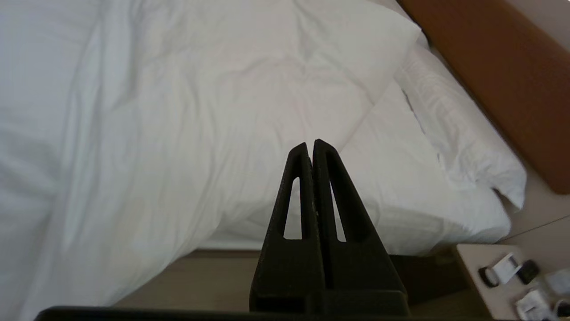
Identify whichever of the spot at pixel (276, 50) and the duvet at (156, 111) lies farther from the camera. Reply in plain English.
Farther: the spot at pixel (276, 50)

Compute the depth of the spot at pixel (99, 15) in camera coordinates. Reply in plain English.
Maybe 41.6 cm.

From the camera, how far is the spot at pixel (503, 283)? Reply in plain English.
Close to 79.1 cm.

